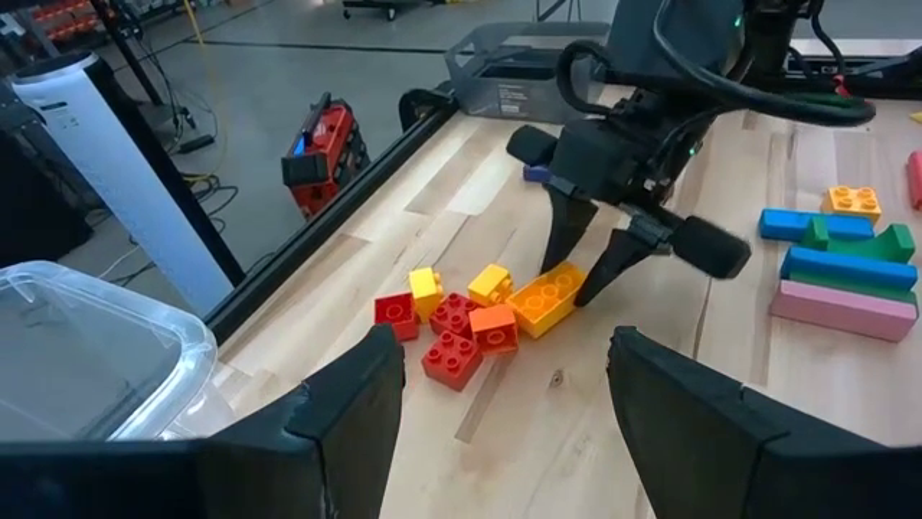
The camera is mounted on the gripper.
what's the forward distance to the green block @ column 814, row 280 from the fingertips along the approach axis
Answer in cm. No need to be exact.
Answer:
The green block @ column 814, row 280: 22 cm.
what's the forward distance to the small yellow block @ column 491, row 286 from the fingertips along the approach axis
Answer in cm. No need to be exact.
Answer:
The small yellow block @ column 491, row 286: 24 cm.
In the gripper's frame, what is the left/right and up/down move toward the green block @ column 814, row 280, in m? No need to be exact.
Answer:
Shift 0.25 m right and 0.07 m down.
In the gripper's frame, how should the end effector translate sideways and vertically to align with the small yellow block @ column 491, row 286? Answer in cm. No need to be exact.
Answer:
Move 1 cm right and 8 cm down.
